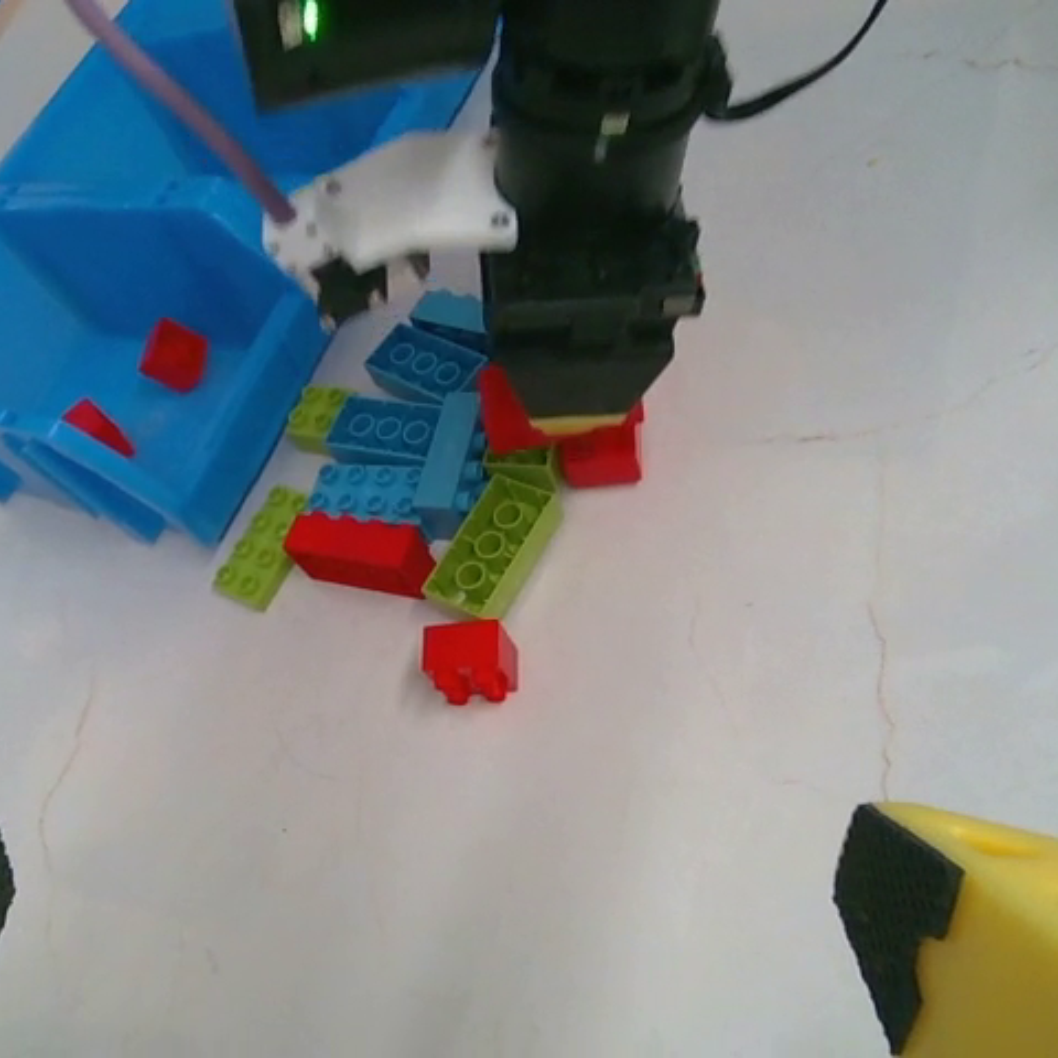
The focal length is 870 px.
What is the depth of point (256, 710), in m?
0.399
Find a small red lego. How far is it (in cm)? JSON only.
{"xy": [472, 655], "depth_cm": 33.7}
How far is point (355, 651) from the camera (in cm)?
39.5
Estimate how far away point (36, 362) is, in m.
0.566
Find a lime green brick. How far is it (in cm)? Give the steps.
Pixel: (316, 413)
Edge pixels: (302, 449), (328, 386)
Size in the image = √((328 - 302)² + (449 - 386)²) = 68 px
Real size ≈ 3.6 cm
Distance from the camera = focal length · real size / size in the image = 870 · 3.6 / 68 = 46.1 cm
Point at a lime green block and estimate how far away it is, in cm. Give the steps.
Pixel: (481, 574)
Edge pixels: (459, 609), (534, 487)
Size in the image = √((534 - 459)² + (609 - 487)²) = 143 px
Real size ≈ 6.3 cm
Distance from the camera = focal length · real size / size in the image = 870 · 6.3 / 143 = 38.3 cm
